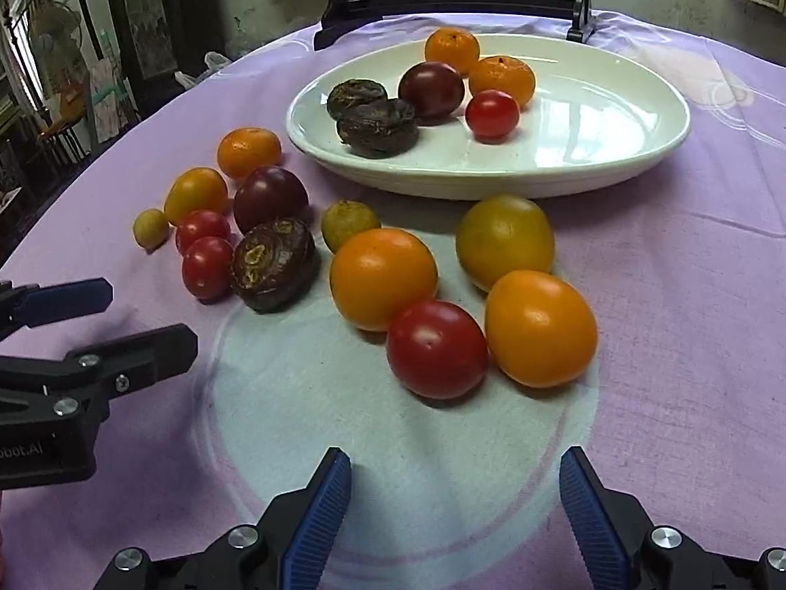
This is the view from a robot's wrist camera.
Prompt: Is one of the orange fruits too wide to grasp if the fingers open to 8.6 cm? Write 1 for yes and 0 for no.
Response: 0

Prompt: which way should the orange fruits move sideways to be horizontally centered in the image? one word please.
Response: left

